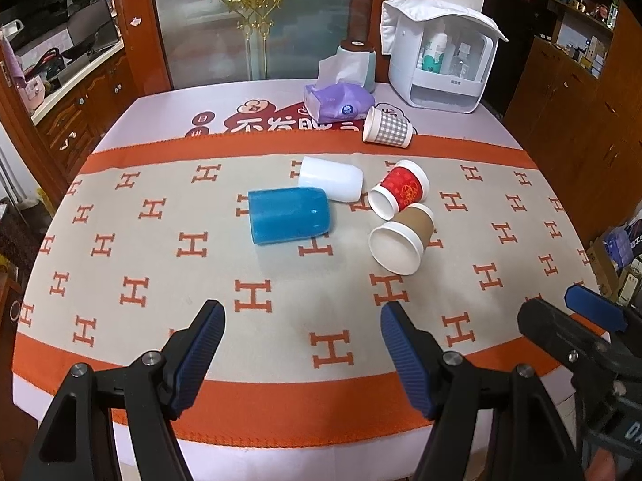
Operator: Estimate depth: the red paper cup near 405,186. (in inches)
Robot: I'd estimate 15.0 in.
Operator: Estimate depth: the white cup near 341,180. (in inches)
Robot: I'd estimate 15.4 in.
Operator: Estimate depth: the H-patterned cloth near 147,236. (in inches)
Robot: I'd estimate 15.3 in.
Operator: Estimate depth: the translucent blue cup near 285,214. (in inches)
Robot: I'd estimate 13.9 in.
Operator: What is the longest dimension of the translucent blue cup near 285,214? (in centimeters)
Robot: Maybe 10.8 cm.
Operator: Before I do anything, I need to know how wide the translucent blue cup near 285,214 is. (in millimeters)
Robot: 72 mm or so.
